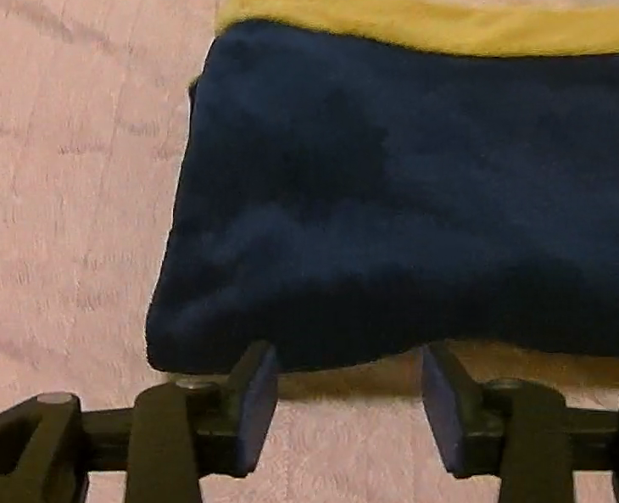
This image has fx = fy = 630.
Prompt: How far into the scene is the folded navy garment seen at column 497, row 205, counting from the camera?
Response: ~339 millimeters

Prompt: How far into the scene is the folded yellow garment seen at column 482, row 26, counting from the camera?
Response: ~439 millimeters

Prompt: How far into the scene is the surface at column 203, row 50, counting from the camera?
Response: ~470 millimeters

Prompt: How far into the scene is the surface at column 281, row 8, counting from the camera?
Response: ~443 millimeters

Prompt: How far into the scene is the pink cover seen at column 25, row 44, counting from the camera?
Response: ~490 millimeters

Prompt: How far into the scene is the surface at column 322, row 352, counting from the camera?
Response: ~344 millimeters

